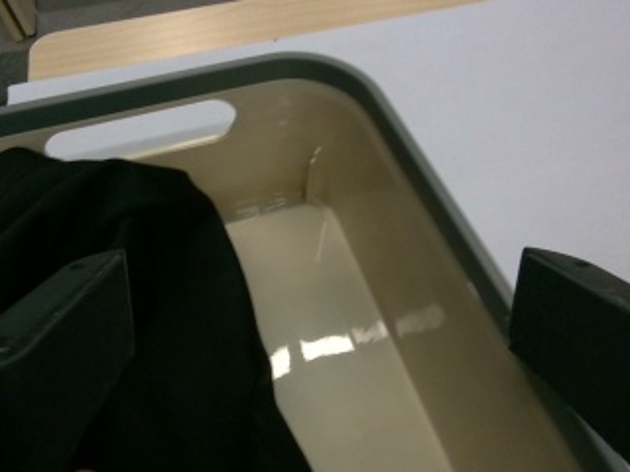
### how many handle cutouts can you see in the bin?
There is one handle cutout in view.

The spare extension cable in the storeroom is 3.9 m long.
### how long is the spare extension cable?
The spare extension cable is 3.9 m long.

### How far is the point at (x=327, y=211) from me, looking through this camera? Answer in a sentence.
Along the camera's viewing axis, the point at (x=327, y=211) is 0.251 m out.

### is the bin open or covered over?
The bin is open at the top.

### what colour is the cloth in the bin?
Black

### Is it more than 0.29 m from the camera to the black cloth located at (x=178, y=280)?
No

